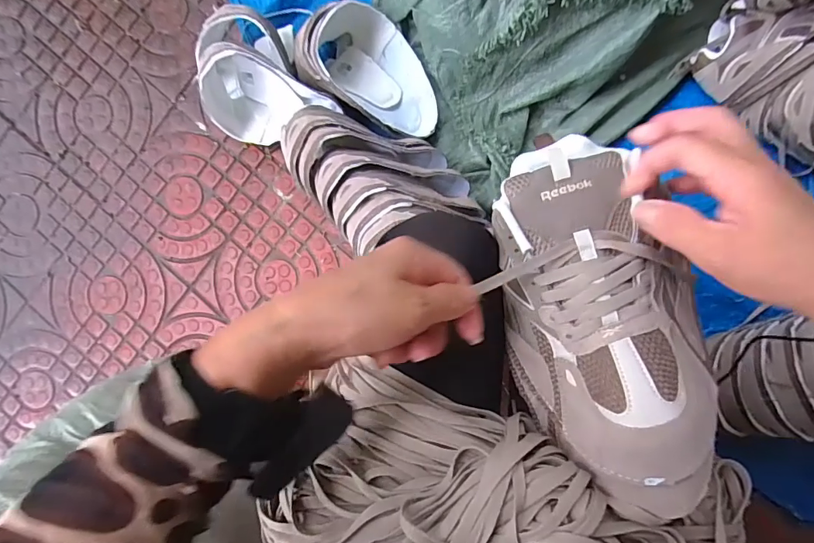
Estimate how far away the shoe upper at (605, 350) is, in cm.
31.3
